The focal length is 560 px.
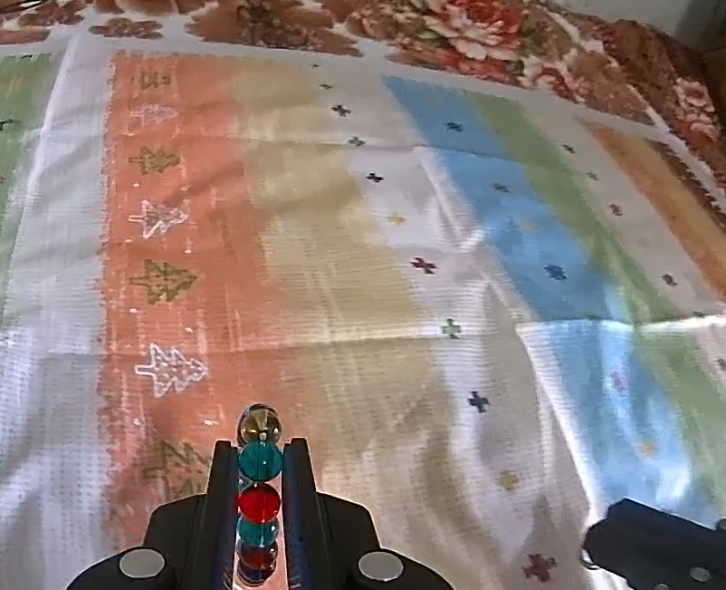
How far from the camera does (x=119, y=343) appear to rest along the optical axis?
30.8 centimetres

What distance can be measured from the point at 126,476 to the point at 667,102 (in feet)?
3.78

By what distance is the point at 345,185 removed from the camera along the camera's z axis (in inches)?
18.78

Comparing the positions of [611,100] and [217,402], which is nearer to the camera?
[217,402]

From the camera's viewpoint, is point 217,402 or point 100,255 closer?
point 217,402

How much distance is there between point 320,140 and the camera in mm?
515

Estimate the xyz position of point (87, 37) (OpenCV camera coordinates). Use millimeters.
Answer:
(-308, -310, 546)

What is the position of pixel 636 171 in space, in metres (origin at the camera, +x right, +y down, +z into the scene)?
(0.416, -0.184, 0.750)

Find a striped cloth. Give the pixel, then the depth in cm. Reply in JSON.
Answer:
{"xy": [33, 290], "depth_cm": 31.0}

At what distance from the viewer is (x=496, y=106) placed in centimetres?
71.7

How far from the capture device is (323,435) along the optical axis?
0.31 metres

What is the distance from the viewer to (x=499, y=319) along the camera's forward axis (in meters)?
0.41

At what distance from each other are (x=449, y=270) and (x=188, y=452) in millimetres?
248

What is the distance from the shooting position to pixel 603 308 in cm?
46.8

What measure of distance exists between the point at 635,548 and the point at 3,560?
0.27 metres

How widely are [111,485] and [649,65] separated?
1.19m

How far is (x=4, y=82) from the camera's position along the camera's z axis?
0.45 meters

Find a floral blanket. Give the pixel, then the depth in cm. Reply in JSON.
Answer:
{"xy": [430, 5], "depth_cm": 82.9}

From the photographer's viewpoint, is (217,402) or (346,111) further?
(346,111)
